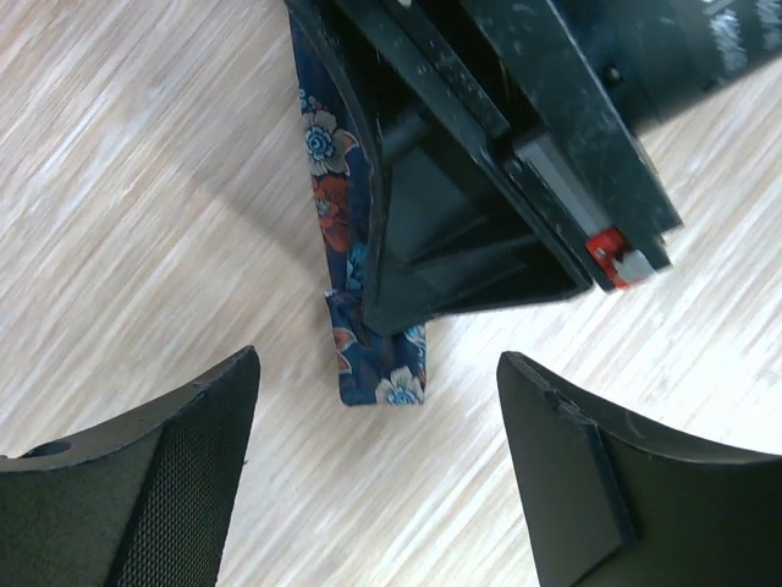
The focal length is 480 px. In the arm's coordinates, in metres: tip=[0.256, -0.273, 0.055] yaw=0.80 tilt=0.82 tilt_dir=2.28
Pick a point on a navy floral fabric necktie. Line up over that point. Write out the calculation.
Navy floral fabric necktie: at (381, 369)
Going straight down, the gripper lands at: (372, 335)
Gap right in the picture ≈ 0.003 m
Gap up in the picture ≈ -0.011 m
Picture right, in the arm's axes = (cos(yaw), sin(yaw)) = (cos(0.80), sin(0.80)) = (0.697, 0.717)
Picture up, in the arm's axes = (-sin(yaw), cos(yaw)) = (-0.717, 0.697)
Move = gap right · picture right + gap up · picture up = 0.003 · (0.697, 0.717) + (-0.011) · (-0.717, 0.697) = (0.010, -0.006) m
Goal = tip + move = (0.256, -0.273) + (0.010, -0.006) = (0.266, -0.279) m
Distance to move = √(0.010² + (-0.006)²) = 0.012 m
Lined up before moving (within 0.02 m)? 0.012 < 0.02, so yes
